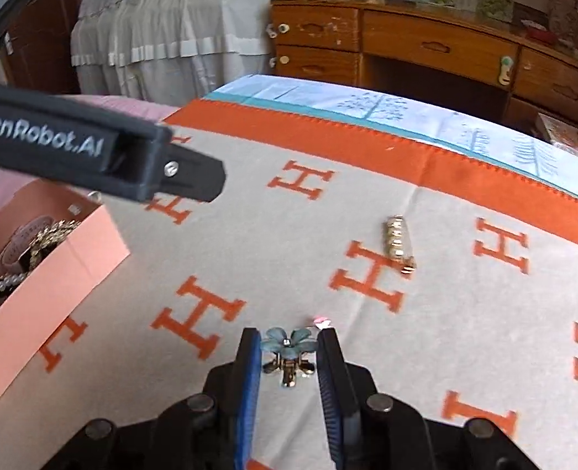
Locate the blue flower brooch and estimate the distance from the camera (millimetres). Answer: (x=287, y=349), 124 millimeters
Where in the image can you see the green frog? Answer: The camera can't see the green frog from here.
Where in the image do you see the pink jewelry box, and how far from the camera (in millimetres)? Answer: (x=32, y=305), 171 millimeters
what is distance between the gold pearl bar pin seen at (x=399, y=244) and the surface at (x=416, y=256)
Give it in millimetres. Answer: It comes to 16 millimeters.
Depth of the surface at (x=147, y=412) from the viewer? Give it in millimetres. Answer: Somewhere near 158 millimeters.
